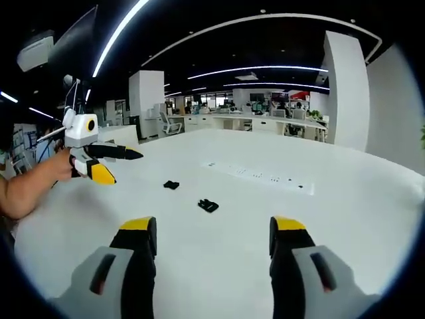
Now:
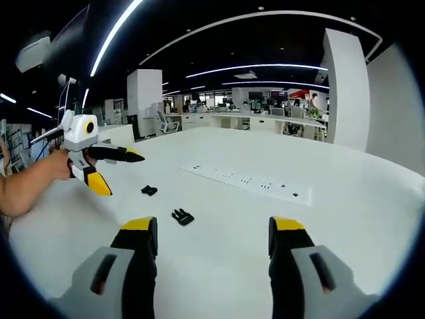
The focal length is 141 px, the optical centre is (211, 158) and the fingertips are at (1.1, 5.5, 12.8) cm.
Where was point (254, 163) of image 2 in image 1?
[261, 161]
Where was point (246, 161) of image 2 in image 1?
[253, 159]
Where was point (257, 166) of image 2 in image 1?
[264, 164]
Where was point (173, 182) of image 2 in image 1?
[189, 178]
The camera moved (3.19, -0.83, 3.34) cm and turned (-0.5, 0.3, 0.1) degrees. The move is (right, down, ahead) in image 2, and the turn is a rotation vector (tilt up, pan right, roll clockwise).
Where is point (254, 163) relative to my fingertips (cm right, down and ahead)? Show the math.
Same point in image 1: (261, 161)
Lens distortion: small
With the camera's turn undone = (261, 161) rotated by (0.5, -0.3, -0.1) degrees = (260, 160)
Disparity in x = 260 - 254 = 6 px, too small to triangulate
Depth: about 34.9 cm
Right of the camera: about 10.8 cm
Down from the camera: about 1.2 cm
From the fingertips = (right, down, depth) - fingertips = (10.8, 1.2, 34.9) - (1.1, 5.5, 12.8) = (9.7, -4.3, 22.1) cm
Would closing now pinch that exact spot? no
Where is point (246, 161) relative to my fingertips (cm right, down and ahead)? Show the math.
Same point in image 1: (253, 159)
Lens distortion: small
With the camera's turn undone = (253, 159) rotated by (0.5, -0.3, -0.1) degrees = (252, 158)
Disparity in x = 252 - 246 = 6 px, too small to triangulate
Depth: about 36.2 cm
Right of the camera = (x - centre x) * depth / focal length = (246 - 211) * 36.2 / 141 = 9.0 cm
Down from the camera = (y - centre y) * depth / focal length = (161 - 158) * 36.2 / 141 = 0.8 cm
From the fingertips = (right, down, depth) - fingertips = (9.0, 0.8, 36.2) - (1.1, 5.5, 12.8) = (7.9, -4.7, 23.4) cm
Would closing now pinch that exact spot? no
